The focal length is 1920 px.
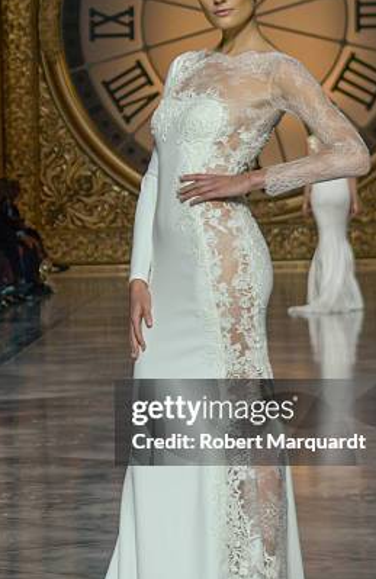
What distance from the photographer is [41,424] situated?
7.83 meters

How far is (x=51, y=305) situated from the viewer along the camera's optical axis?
14909 millimetres

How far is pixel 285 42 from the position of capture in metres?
19.1

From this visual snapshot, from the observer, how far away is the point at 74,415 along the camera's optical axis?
8.10 m

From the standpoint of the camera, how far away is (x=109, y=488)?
20.4 ft

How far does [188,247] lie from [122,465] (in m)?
2.83

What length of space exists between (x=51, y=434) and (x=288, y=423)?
0.98m

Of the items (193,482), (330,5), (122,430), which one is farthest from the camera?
(330,5)

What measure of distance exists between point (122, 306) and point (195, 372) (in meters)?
10.6

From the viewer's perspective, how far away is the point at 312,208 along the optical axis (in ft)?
46.0

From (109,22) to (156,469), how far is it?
15.5 m

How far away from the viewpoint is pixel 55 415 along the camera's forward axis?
26.6 ft

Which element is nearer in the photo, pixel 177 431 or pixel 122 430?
pixel 177 431

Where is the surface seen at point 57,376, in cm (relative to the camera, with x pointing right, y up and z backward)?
(-65, -44, -965)

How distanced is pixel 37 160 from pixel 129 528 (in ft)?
50.7

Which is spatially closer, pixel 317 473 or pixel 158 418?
pixel 158 418

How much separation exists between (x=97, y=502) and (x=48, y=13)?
1357 centimetres

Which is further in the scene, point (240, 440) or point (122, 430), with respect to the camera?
point (122, 430)

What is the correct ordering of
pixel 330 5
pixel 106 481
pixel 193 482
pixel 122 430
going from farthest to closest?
pixel 330 5 → pixel 122 430 → pixel 106 481 → pixel 193 482

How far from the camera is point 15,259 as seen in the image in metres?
15.7

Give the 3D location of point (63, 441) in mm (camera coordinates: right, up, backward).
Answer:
(-475, -580, -7318)

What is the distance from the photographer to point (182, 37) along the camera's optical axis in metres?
18.9

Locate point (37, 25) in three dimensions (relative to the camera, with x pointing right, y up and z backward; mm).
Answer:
(-1506, 2636, -19170)
